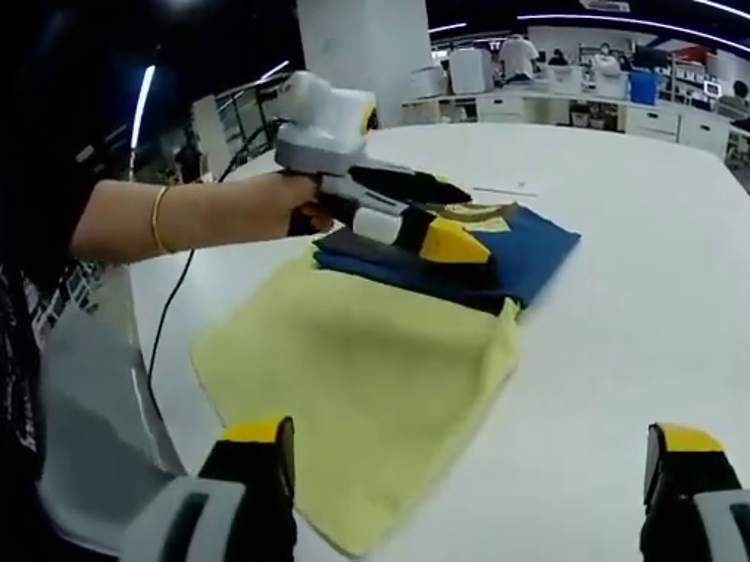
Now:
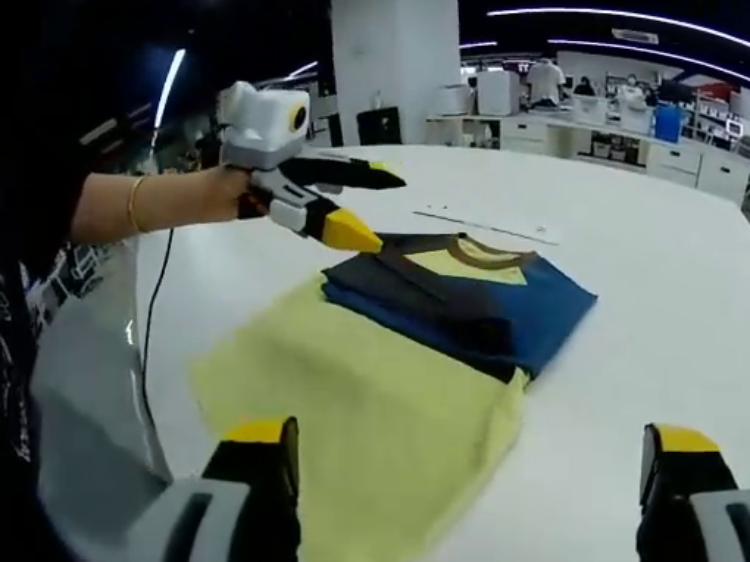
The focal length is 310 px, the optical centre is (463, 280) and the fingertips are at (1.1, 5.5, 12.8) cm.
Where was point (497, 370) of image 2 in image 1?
[487, 303]
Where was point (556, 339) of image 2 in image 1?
[543, 273]
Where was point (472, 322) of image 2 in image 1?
[461, 267]
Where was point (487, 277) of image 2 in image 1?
[471, 228]
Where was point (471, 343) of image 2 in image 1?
[461, 284]
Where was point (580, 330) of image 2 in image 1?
[566, 265]
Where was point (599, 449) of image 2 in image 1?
[596, 372]
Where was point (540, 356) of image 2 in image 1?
[529, 288]
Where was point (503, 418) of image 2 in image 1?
[500, 353]
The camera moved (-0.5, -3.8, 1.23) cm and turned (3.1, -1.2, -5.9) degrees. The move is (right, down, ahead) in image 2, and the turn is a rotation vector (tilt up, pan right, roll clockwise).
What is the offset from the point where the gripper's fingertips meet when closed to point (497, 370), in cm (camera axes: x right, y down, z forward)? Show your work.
Same point in image 1: (487, 303)
Lens distortion: small
With the camera's turn undone = (487, 303) rotated by (-3.1, 1.2, 5.9) degrees = (490, 323)
Disparity in y = 323 − 370 = -47 px
Pixels from centre = 323 − 280 = 43 px
Depth = (focal length × move down − pixels from centre × move ahead) / disparity = (310 × (-3.8) − 43 × 1.23) / (-47) = (-1178 − 52.89) / (-47) = -1230.89 / (-47) = 26.2 cm
Right of the camera ≈ 3.0 cm
Down from the camera ≈ 7.8 cm
Offset = (right, down, depth) − fingertips = (3.0, 7.8, 26.2) − (1.1, 5.5, 12.8) = (1.9, 2.3, 13.4) cm
Between the fingers? no
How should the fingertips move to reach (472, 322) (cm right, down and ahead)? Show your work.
Same point in image 1: (461, 267)
Lens distortion: small
With the camera's turn undone = (461, 267) rotated by (-3.1, 1.2, 5.9) degrees = (468, 284)
Disparity in y = 284 − 322 = -38 px
Pixels from centre = 284 − 280 = 4 px
Depth = (focal length × move down − pixels from centre × move ahead) / disparity = (310 × (-3.8) − 4 × 1.23) / (-38) = (-1178 − 4.92) / (-38) = -1182.92 / (-38) = 31.1 cm
Right of the camera = (x − centre x) × depth / focal length = (472 − 463) × 31.1 / 310 = 0.9 cm
Down from the camera = (y − centre y) × depth / focal length = (322 − 280) × 31.1 / 310 = 4.2 cm
Offset = (right, down, depth) − fingertips = (0.9, 4.2, 31.1) − (1.1, 5.5, 12.8) = (-0.2, -1.3, 18.3) cm
Between the fingers? no
